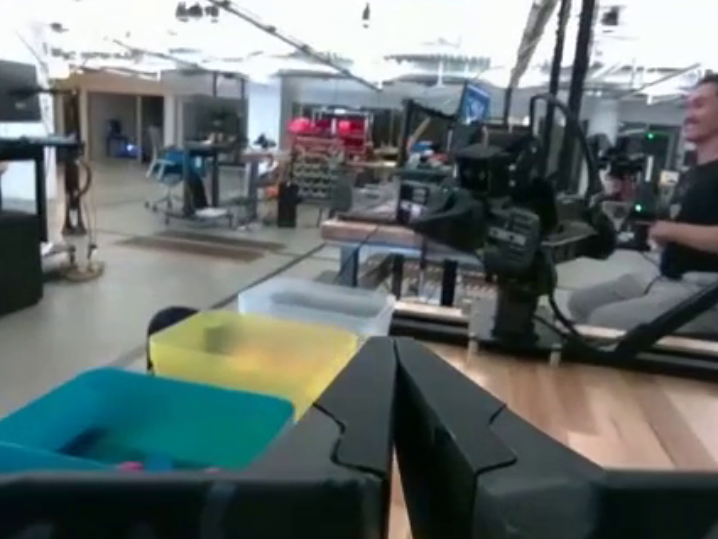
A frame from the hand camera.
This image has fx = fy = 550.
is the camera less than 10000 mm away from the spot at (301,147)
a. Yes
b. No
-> a.
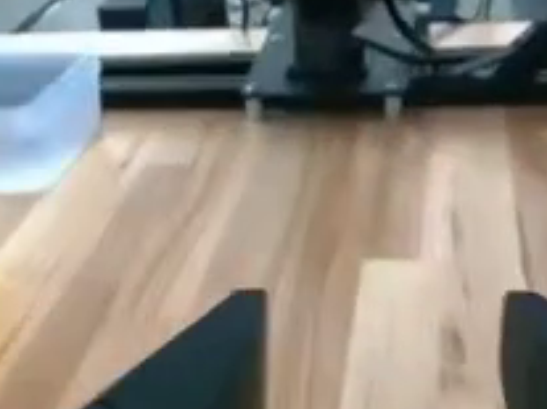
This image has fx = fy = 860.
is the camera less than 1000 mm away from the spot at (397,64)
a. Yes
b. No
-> a.
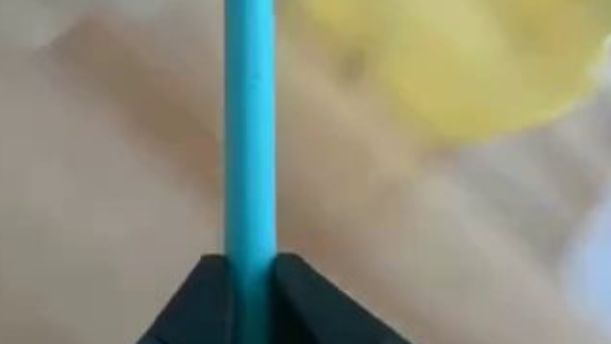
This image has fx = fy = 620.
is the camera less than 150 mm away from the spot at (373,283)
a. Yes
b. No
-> b.
